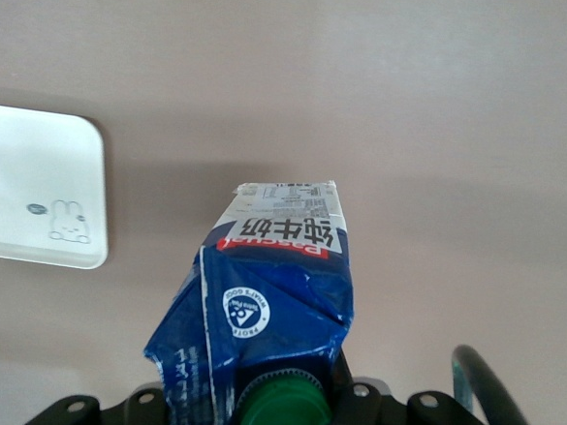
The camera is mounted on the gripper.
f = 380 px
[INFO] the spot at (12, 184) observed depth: 52.4 cm
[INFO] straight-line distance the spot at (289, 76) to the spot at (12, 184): 40.7 cm
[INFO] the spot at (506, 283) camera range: 52.0 cm
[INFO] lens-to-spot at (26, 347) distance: 63.0 cm
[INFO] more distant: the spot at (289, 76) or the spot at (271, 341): The spot at (289, 76)
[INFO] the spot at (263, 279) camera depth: 12.4 cm
